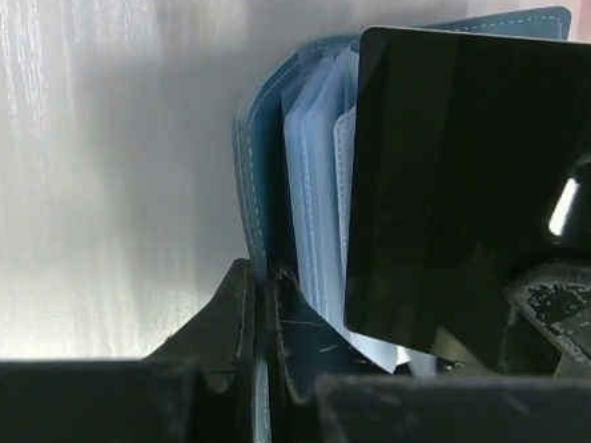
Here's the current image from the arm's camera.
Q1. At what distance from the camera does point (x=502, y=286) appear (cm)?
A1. 12 cm.

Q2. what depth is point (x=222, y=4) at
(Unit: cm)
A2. Somewhere near 14 cm.

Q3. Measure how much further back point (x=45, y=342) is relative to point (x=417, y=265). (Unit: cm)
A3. Depth difference is 3 cm.

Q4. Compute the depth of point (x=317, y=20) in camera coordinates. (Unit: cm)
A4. About 16 cm from the camera.

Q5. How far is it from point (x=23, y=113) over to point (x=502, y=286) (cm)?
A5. 12 cm

